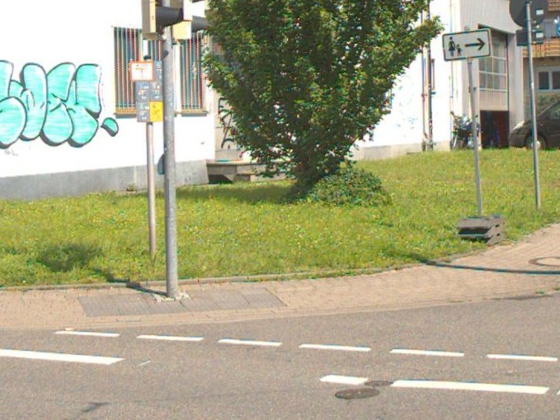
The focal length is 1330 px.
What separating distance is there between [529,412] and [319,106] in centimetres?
1152

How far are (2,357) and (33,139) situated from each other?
13020mm

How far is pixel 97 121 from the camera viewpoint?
936 inches

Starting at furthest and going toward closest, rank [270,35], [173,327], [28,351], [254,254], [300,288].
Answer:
[270,35], [254,254], [300,288], [173,327], [28,351]

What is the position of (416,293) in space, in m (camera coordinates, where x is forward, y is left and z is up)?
(12.81, -1.30, -0.75)

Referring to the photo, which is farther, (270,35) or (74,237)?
(270,35)

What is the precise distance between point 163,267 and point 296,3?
621cm

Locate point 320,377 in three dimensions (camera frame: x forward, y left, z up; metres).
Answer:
(8.85, -0.27, -1.05)

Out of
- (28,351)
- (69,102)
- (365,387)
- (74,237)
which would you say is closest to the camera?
(365,387)

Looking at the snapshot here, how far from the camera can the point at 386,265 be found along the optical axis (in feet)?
46.1

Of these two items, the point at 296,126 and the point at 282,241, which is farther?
the point at 296,126

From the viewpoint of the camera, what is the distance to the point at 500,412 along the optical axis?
7707 mm

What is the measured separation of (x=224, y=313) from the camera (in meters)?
11.7

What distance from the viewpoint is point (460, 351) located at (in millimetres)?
9905

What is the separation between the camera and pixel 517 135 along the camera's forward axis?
4263 centimetres

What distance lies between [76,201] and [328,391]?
12.4m

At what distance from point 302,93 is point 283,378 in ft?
35.5

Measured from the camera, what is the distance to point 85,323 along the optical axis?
37.5 feet

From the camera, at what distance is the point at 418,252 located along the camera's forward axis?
14354mm

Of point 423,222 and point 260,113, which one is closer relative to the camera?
point 423,222

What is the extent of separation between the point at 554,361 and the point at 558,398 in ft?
4.93

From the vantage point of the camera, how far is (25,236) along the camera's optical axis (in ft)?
51.8

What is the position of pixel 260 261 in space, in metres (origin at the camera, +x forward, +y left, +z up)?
(13.84, 0.21, -0.50)
